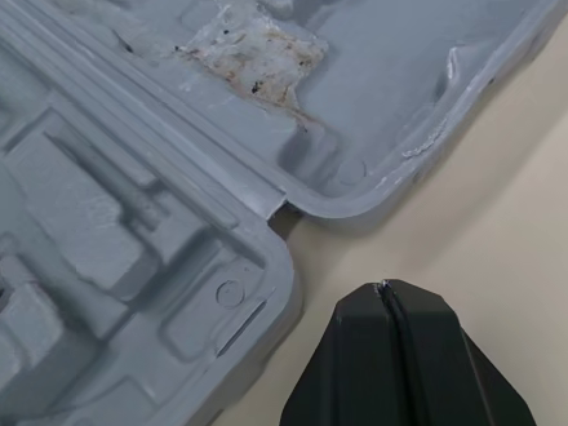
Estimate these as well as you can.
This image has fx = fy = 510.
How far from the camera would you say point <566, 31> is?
15.6 cm

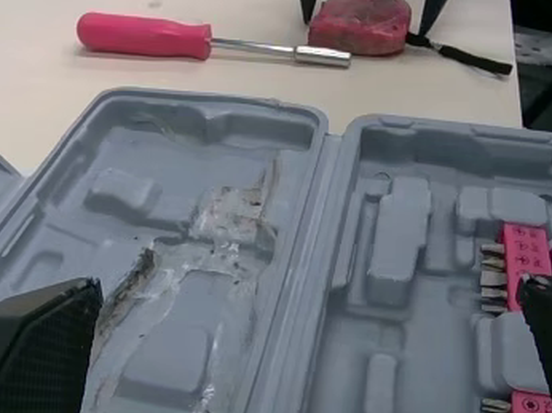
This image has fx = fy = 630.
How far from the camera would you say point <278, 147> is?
30.7 cm

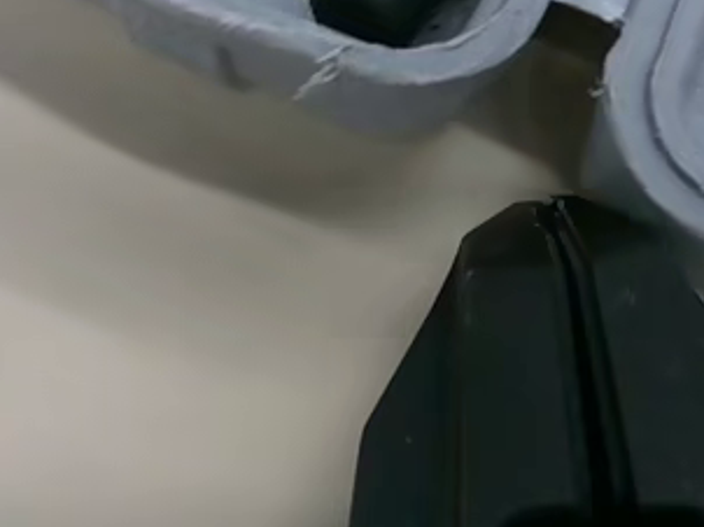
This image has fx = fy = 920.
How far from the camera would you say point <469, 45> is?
8.5 cm

